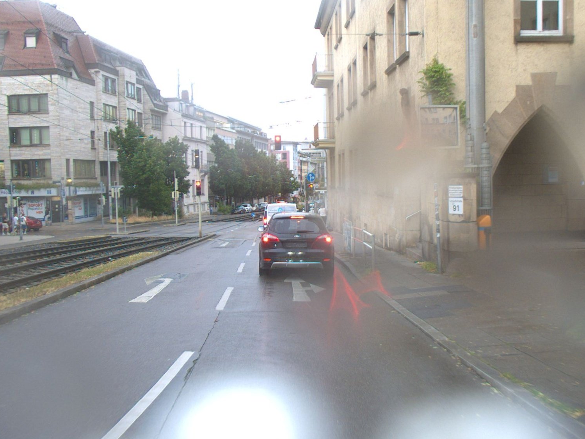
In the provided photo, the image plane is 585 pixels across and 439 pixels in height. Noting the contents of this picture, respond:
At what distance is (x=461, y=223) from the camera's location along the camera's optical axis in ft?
44.8

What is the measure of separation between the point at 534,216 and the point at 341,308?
10.9 m

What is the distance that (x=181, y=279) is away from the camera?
48.5 feet

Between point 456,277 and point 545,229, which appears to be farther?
point 545,229

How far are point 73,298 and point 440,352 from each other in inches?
291

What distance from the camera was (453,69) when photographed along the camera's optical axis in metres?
15.4

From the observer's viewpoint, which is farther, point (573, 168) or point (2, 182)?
point (2, 182)

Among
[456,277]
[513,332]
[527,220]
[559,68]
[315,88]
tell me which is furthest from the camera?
[315,88]

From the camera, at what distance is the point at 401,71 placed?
18583 millimetres

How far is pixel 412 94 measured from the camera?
17238 mm

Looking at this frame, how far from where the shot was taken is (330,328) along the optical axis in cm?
877

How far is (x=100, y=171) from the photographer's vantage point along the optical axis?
73.8 meters

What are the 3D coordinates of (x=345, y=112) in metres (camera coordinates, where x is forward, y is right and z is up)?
(32.64, 2.80, 5.31)

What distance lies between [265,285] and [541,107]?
26.8 feet

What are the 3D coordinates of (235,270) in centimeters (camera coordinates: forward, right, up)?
(1703, -153, -131)

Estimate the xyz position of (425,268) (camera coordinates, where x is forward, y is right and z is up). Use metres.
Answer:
(15.27, 3.24, -1.15)

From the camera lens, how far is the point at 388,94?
2062cm

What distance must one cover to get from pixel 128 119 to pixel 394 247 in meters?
63.8

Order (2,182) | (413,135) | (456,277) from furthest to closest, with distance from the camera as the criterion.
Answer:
(2,182) → (413,135) → (456,277)

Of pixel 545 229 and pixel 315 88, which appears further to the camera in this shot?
pixel 315 88

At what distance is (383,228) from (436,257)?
739cm

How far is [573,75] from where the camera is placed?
15.1 m

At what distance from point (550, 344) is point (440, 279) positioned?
252 inches
